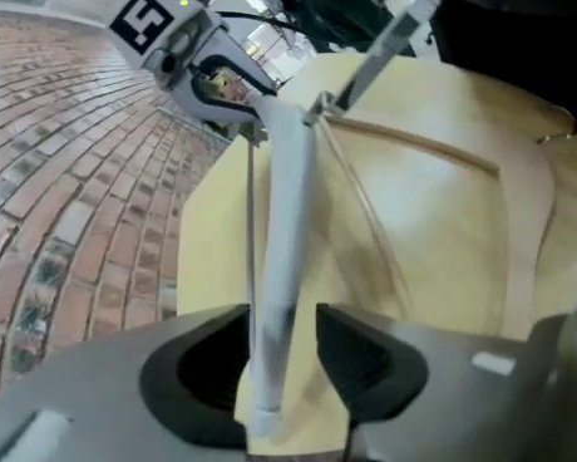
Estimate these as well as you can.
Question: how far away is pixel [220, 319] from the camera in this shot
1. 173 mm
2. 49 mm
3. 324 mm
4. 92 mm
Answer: 4

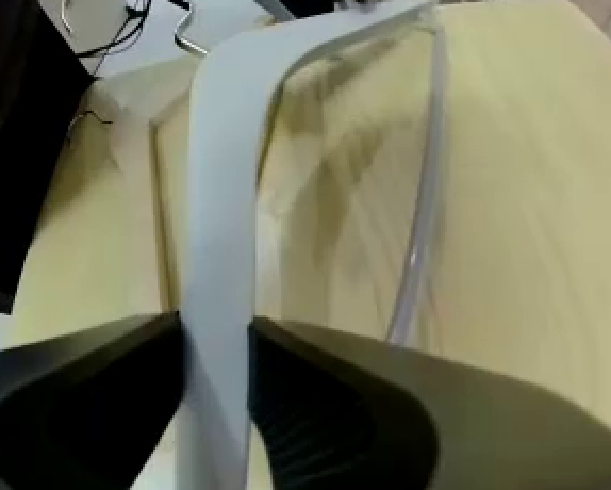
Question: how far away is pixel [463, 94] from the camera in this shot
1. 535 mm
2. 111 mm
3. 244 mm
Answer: 3

